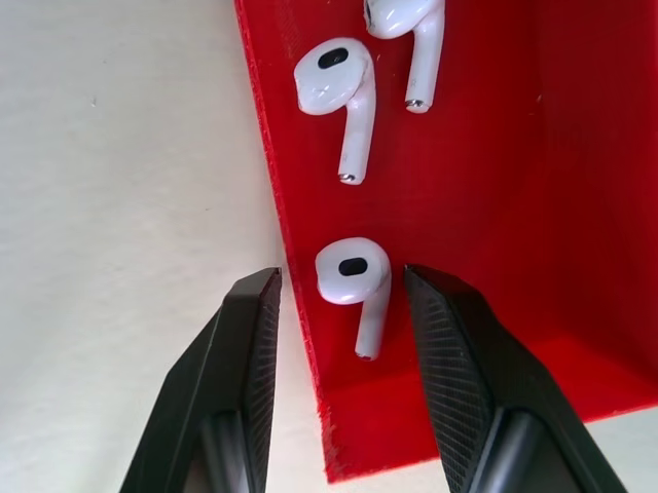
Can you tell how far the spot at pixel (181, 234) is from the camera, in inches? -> about 4.2 in
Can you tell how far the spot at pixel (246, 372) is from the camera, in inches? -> about 2.5 in
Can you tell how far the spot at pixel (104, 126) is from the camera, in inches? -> about 4.0 in
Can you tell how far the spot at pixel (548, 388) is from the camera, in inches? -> about 2.3 in
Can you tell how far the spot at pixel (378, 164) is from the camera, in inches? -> about 3.9 in
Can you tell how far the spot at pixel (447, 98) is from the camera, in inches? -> about 3.8 in
